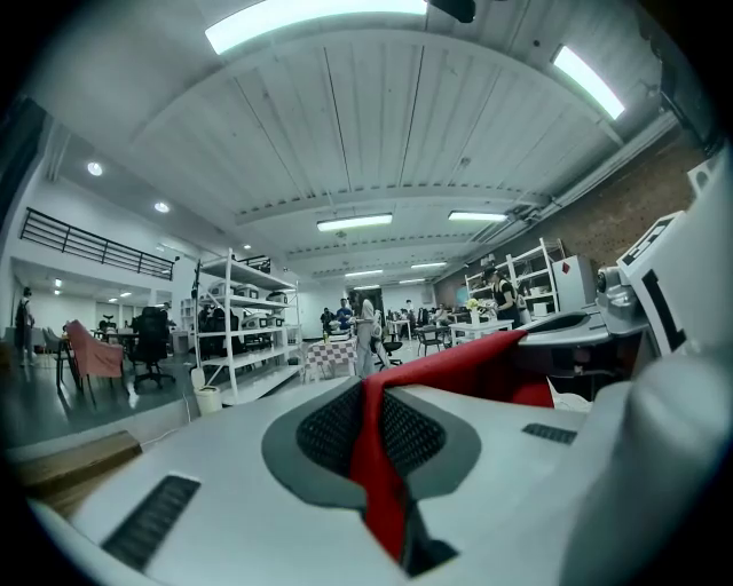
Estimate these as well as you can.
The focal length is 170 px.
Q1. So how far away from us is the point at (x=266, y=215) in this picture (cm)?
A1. 244.9 cm

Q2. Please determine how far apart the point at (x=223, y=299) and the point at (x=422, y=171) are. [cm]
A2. 319.4 cm

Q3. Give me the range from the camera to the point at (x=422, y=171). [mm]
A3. 2156 mm

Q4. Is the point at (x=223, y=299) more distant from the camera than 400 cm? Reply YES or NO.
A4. NO

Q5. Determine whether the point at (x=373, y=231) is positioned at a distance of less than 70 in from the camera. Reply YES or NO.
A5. NO

